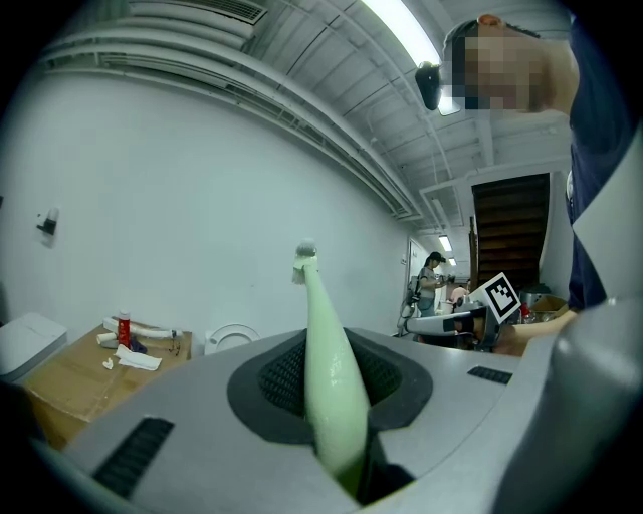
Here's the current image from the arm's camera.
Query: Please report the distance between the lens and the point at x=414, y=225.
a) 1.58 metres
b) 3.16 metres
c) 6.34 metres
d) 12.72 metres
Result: b
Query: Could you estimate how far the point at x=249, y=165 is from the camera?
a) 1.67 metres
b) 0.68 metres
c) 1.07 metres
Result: c
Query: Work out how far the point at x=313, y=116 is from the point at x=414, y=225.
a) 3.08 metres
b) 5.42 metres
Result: a
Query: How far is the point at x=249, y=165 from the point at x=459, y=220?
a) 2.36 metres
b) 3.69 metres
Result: b
